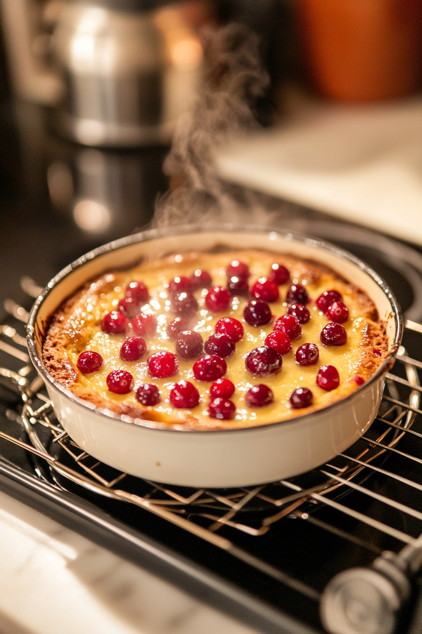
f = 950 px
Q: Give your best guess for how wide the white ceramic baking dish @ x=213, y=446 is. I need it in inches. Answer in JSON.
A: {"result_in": 6.8}
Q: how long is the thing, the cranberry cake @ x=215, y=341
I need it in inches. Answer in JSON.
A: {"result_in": 7.5}
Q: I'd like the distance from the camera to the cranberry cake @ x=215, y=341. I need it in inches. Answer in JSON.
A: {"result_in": 20.3}
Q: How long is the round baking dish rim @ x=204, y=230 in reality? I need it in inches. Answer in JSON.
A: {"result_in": 8.6}
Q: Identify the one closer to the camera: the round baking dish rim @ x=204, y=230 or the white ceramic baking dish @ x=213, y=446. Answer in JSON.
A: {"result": "white ceramic baking dish"}
